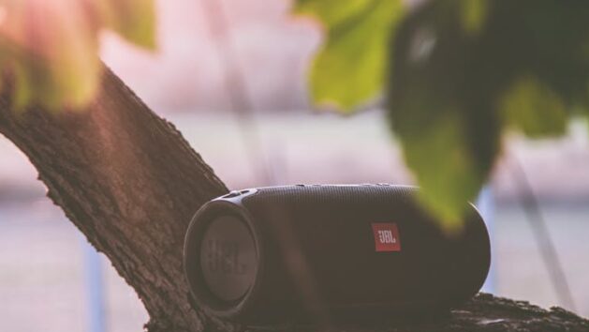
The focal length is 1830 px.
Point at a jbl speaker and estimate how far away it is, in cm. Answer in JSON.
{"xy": [331, 254], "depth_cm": 167.6}
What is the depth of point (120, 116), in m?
1.760
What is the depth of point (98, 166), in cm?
175.9
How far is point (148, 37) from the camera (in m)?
1.132
